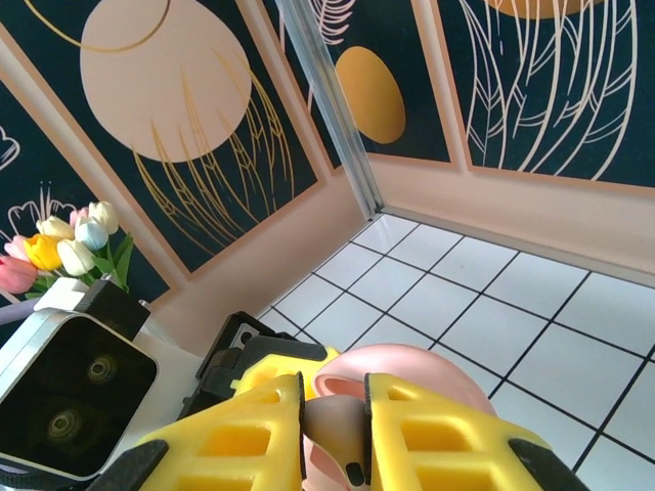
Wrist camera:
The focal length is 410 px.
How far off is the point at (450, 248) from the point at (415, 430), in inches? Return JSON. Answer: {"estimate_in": 24.9}
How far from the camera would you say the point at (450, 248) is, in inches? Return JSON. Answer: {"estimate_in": 26.4}
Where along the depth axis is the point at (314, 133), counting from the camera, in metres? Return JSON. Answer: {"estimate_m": 0.787}
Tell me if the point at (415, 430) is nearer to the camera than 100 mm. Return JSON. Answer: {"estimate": true}
